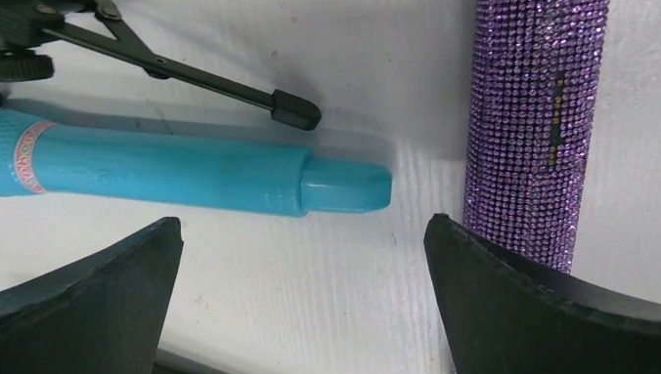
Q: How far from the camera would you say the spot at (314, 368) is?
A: About 26.1 centimetres.
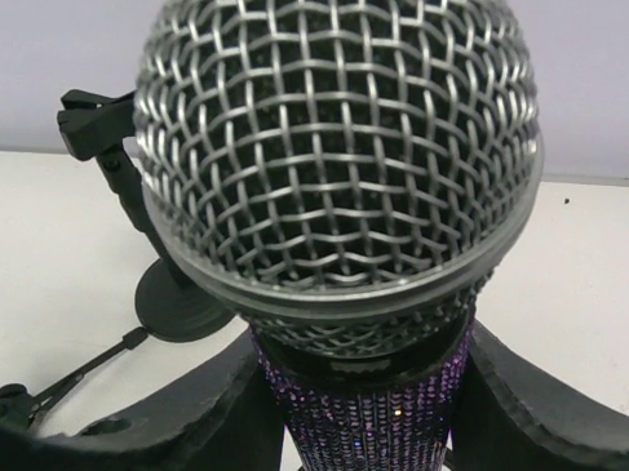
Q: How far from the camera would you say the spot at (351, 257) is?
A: About 6.8 centimetres.
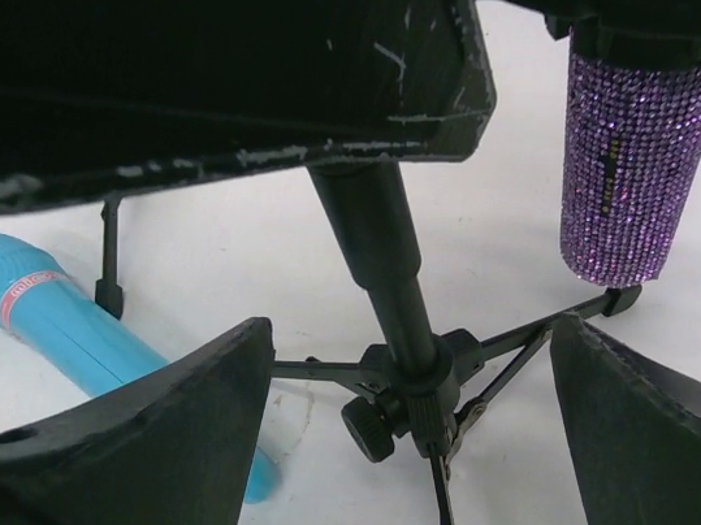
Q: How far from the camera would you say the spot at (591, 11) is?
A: About 8.5 centimetres.
